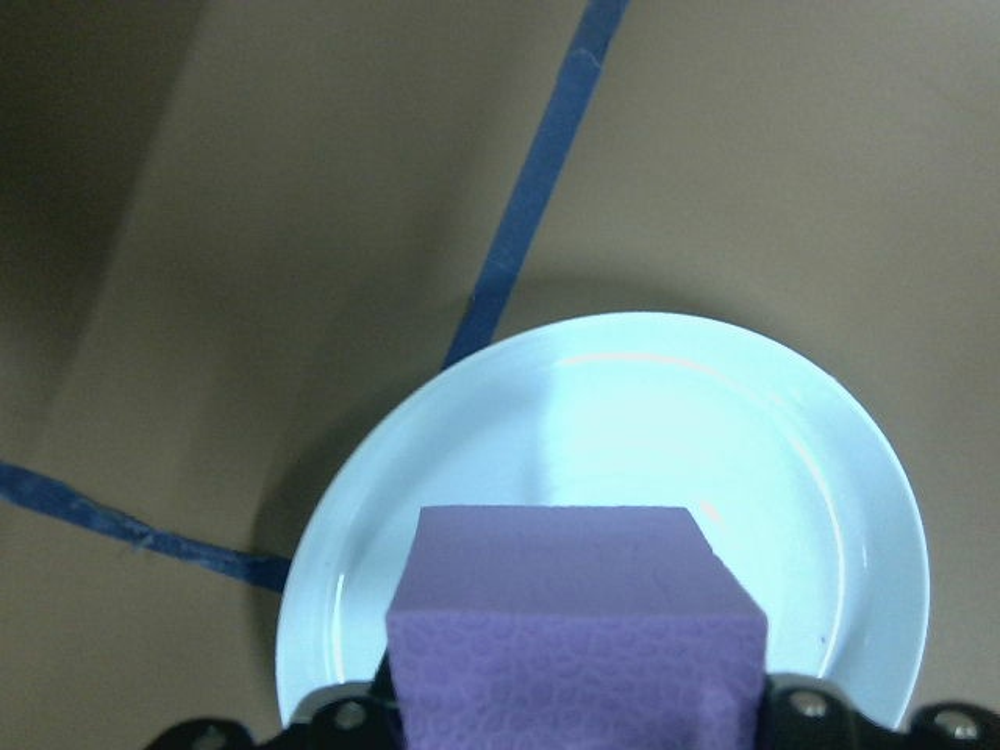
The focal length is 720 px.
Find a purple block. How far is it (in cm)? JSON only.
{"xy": [550, 628], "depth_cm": 11.2}
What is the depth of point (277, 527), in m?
0.206
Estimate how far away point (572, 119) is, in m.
0.202
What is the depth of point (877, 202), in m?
0.220
